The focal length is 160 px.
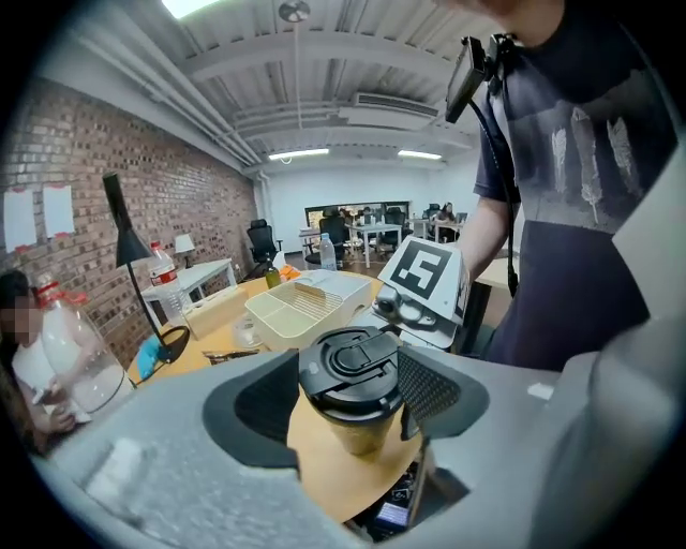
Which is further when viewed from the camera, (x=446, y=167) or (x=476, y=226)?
(x=446, y=167)

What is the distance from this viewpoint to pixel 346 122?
2.349 metres

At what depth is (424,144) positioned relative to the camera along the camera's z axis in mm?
3334

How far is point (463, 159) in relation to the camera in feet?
11.108

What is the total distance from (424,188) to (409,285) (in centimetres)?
576.1

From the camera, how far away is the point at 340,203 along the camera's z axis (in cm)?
445.5

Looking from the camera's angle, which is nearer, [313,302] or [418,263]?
[418,263]

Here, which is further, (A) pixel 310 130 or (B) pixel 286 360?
(A) pixel 310 130

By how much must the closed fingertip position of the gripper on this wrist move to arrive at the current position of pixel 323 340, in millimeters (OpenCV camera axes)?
(-26, 6, 22)

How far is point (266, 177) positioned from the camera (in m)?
3.758

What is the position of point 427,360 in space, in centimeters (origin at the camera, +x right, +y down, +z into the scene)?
(3.9, 4.3, 6.7)

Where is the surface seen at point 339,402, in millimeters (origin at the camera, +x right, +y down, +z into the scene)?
(-3, 82, 85)

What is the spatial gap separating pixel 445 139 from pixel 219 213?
5.001m

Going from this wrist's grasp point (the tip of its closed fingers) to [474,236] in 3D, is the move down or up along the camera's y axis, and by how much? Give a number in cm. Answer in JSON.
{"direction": "up", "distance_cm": 11.5}

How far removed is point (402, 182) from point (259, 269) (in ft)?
15.481

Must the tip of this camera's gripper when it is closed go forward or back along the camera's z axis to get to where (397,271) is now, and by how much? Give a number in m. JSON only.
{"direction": "forward", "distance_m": 0.058}

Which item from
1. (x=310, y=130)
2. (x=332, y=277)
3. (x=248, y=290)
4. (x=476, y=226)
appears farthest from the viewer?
(x=310, y=130)

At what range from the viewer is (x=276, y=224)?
14.298 ft

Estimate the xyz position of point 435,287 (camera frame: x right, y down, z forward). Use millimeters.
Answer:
(81, 15, 133)

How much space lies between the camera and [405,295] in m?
0.154

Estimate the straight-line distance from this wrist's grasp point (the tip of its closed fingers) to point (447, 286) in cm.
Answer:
9.2

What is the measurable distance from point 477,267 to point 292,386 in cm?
30.2

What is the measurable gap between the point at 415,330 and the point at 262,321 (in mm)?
264

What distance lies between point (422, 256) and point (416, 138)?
4677 mm

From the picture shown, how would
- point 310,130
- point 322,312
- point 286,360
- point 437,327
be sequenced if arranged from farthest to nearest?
point 310,130, point 322,312, point 437,327, point 286,360

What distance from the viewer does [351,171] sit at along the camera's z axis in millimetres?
4201

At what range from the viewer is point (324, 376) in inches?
3.89
